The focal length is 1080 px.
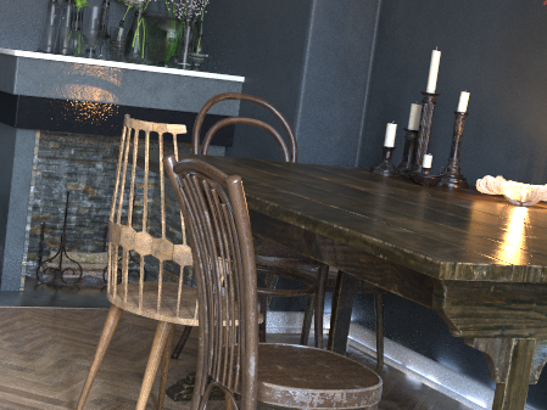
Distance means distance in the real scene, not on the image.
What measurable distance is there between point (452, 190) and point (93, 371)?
118 cm

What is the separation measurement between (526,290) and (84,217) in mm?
3087

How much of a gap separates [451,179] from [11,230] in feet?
6.04

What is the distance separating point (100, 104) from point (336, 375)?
2.34m

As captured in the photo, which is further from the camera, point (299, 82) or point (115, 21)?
point (115, 21)

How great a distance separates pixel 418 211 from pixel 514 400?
0.54 meters

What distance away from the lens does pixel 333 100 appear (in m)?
4.23

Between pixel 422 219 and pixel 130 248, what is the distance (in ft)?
2.46

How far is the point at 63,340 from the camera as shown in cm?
370

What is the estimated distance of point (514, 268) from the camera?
6.29 feet

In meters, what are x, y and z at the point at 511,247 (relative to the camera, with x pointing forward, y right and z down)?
(2.14, 0.46, 0.08)

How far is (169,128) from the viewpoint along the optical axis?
2629 millimetres

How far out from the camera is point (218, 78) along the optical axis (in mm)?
4518

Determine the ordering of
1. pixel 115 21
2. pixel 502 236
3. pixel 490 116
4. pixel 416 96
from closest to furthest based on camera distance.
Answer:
pixel 502 236 → pixel 490 116 → pixel 416 96 → pixel 115 21

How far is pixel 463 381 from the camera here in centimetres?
366

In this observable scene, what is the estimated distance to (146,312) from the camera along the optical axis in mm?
2702

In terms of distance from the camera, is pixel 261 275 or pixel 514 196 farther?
pixel 261 275

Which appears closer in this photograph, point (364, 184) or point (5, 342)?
point (364, 184)

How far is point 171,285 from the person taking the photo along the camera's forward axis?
9.98ft

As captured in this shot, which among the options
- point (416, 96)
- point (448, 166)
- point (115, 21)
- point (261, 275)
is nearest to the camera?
point (448, 166)

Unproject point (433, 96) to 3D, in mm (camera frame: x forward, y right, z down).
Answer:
(3404, 490, -336)

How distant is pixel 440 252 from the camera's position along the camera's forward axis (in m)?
1.95

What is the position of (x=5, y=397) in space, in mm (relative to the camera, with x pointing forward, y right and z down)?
(3022, -762, 548)
